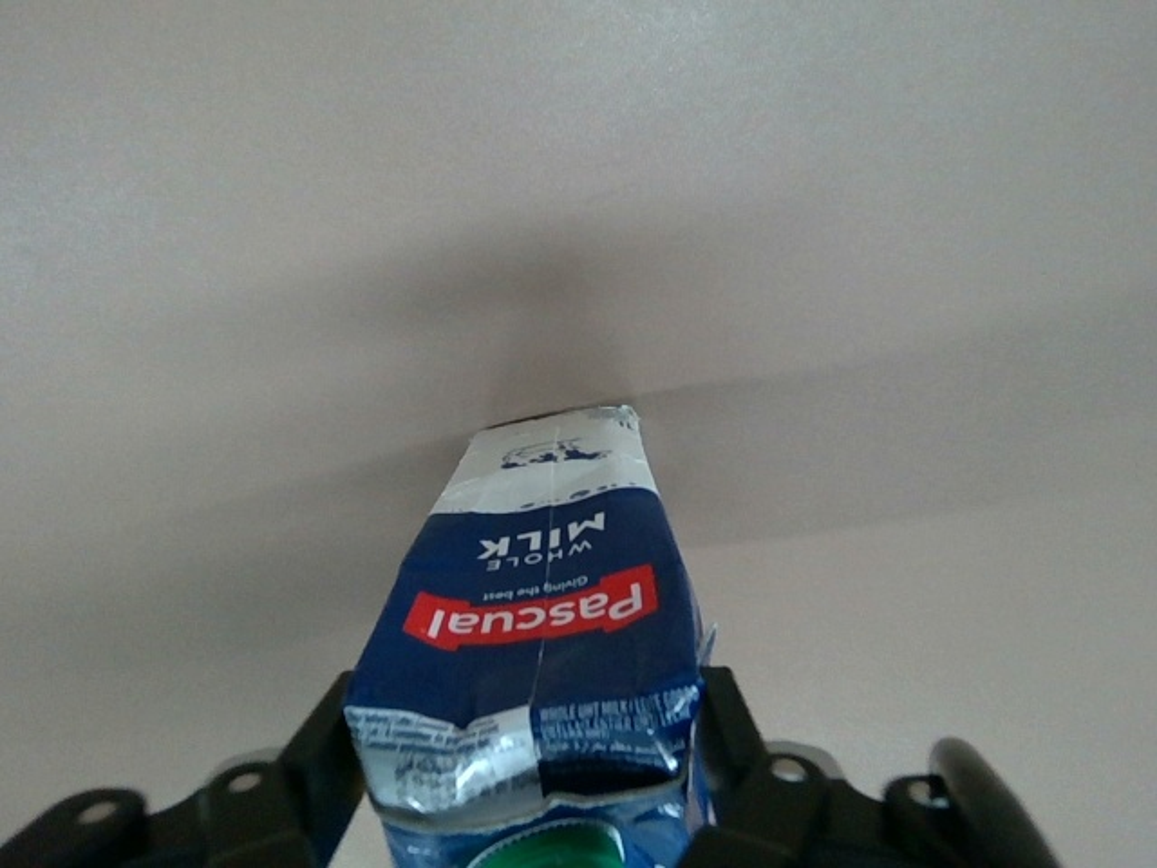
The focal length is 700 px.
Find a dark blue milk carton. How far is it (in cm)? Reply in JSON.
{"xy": [525, 695], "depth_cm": 14.5}
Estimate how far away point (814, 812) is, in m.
0.100
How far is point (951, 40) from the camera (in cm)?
24.9
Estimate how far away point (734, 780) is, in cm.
11.7
